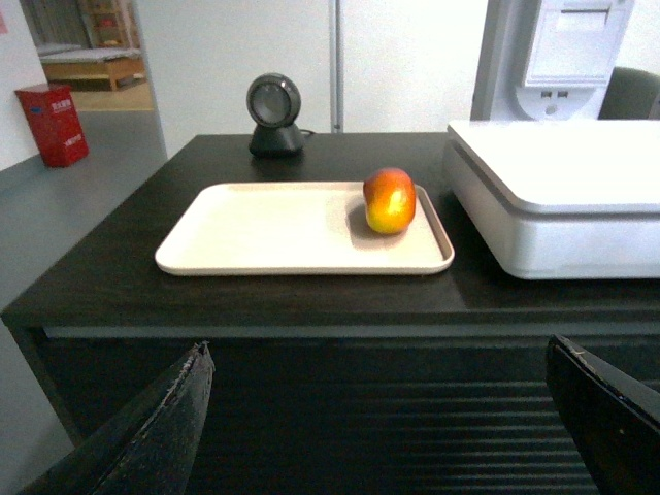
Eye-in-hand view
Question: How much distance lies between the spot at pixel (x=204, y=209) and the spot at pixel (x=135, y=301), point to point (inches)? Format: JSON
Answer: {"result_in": 7.5}

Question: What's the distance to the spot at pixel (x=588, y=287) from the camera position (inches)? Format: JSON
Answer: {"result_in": 15.0}

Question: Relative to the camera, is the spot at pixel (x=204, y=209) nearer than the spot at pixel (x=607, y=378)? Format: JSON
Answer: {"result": false}

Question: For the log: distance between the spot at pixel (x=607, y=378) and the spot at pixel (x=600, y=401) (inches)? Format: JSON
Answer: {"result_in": 0.3}

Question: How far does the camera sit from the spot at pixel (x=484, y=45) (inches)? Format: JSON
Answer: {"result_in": 25.8}

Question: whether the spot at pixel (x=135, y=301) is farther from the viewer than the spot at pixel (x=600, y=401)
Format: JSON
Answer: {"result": true}

